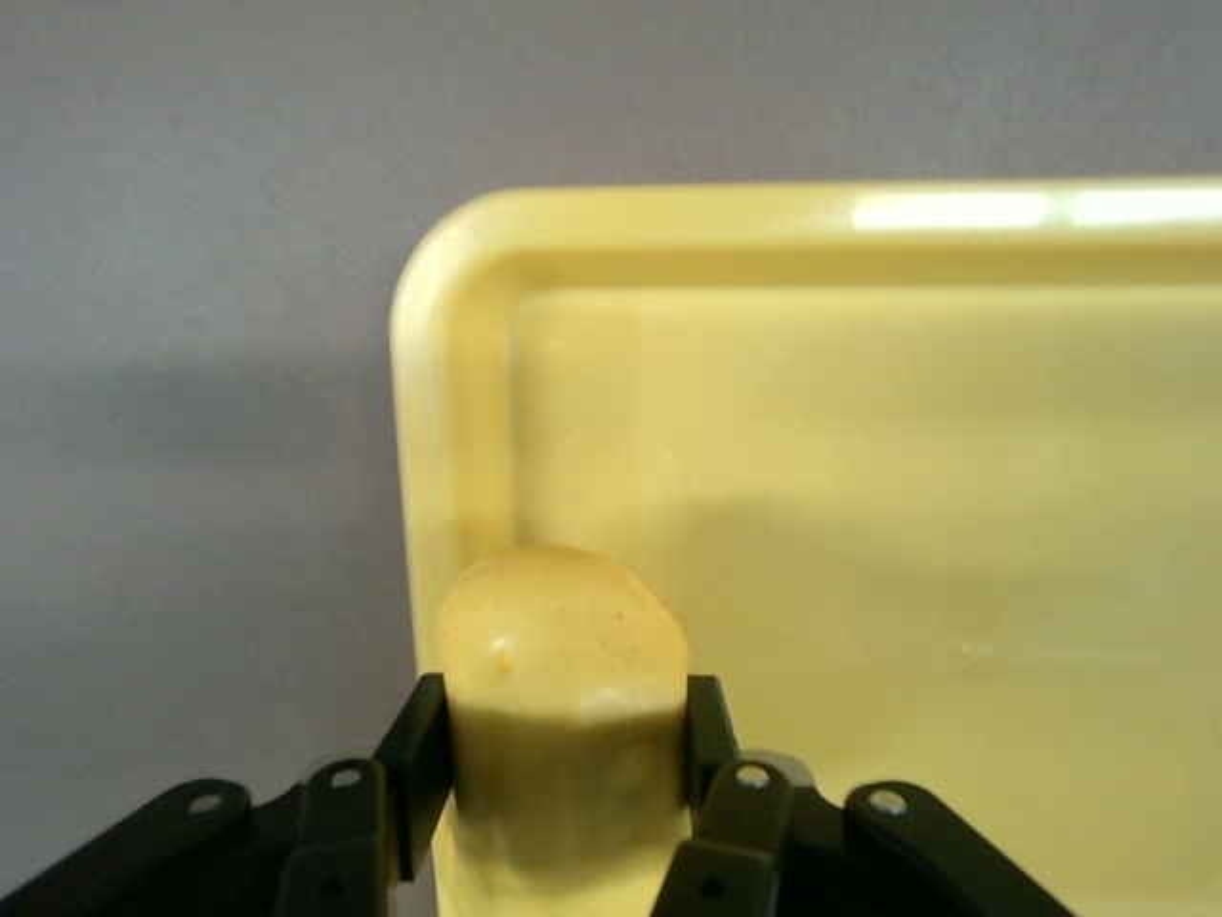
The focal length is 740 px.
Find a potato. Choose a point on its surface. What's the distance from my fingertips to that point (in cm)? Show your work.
Where the fingertips would meet: pixel (570, 746), depth ≈ 16.4 cm
Potato: pixel (562, 711), depth ≈ 12.8 cm
Forward = object depth - fingertip depth = 12.8 - 16.4 = -3.6 cm
Right of the fingertips ≈ 0.1 cm
Down from the fingertips ≈ -2.0 cm
Distance = √(forward² + right² + down²) = √((-3.6)² + 0.1² + (-2.0)²) = 4.1 cm
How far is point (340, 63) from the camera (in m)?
0.209
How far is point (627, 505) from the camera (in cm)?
22.5
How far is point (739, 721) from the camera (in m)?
0.239
